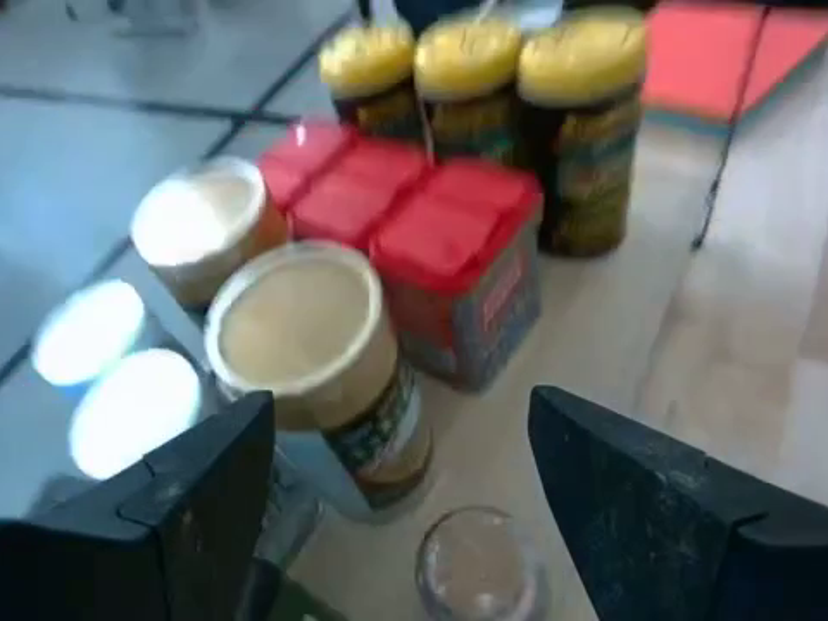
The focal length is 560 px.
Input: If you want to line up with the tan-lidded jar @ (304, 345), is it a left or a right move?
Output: left
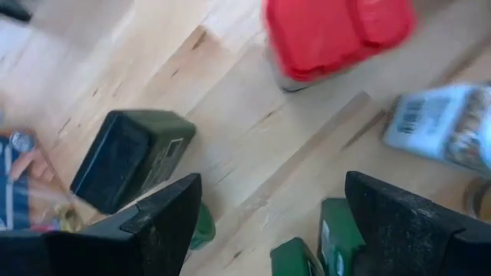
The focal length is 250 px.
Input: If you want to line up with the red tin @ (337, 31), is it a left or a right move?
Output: right
